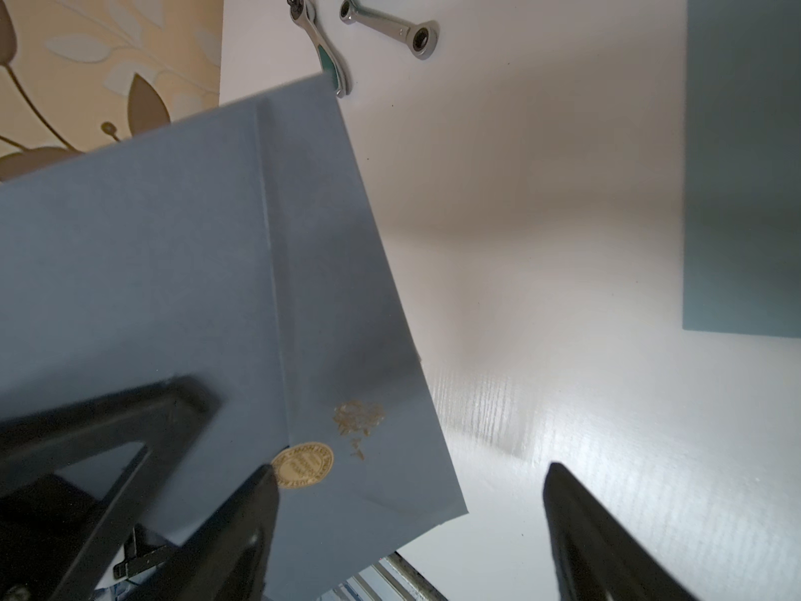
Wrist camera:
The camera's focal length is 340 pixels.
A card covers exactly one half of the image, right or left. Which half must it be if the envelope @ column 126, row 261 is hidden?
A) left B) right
A

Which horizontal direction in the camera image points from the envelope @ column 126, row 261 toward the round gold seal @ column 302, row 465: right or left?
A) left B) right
B

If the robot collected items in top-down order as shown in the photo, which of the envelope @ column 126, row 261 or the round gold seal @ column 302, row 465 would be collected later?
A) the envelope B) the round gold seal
B

